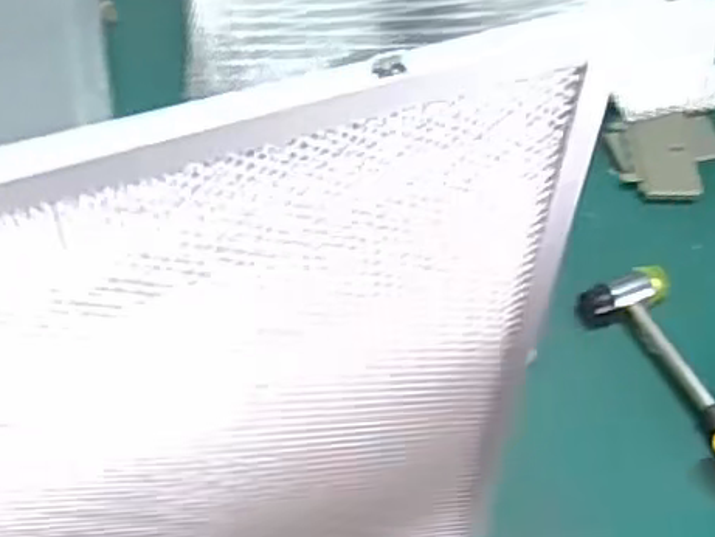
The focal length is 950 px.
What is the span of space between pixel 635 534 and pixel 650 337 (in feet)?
0.435

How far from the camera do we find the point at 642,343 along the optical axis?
0.625 metres

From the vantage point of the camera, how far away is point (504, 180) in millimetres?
306

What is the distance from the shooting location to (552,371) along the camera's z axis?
0.674m

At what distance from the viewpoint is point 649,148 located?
73.0cm

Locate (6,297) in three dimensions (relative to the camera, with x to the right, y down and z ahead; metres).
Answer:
(-0.096, 0.009, 0.265)

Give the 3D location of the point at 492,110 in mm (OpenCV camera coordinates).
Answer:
(40, -45, 284)

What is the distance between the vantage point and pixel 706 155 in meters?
0.722

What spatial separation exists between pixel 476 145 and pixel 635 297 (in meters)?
0.383

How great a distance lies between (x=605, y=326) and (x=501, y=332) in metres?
0.301

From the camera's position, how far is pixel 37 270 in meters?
0.265

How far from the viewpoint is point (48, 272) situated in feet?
0.876

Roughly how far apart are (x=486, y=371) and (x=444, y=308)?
0.059 m

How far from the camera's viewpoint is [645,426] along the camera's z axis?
0.612m

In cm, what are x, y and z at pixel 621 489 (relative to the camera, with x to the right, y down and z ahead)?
(18.0, 15.0, 62.3)

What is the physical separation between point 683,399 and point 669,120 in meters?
0.250

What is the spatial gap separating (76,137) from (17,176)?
1.6 centimetres

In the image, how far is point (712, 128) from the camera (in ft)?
2.418
